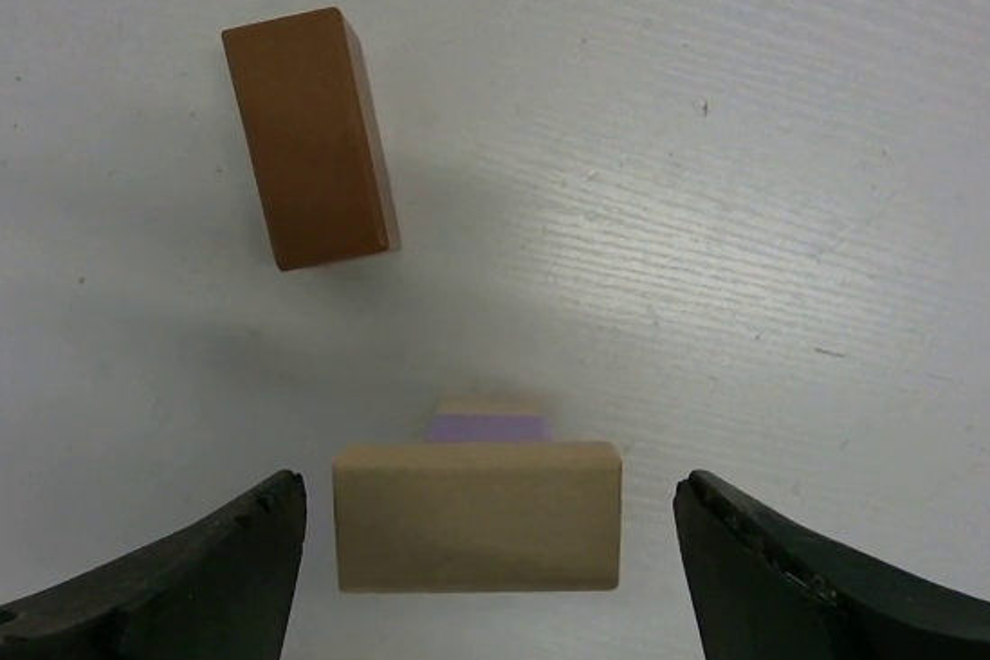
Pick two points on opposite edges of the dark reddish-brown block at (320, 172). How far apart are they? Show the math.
Physical span ≈ 5.9 cm
Edges: (286, 17), (340, 260)
Span in pixels = √((340 - 286)² + (260 - 17)²) = 249 px
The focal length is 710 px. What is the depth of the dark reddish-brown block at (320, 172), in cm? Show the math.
Depth = focal length · physical span / span in pixels = 710 · 5.9 / 249 = 16.8 cm
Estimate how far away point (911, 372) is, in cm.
21.5
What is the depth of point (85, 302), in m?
0.209
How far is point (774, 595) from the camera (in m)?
0.097
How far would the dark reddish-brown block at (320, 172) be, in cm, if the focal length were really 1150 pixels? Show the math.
Depth = focal length · physical span / span in pixels = 1150 · 5.9 / 249 = 27.2 cm
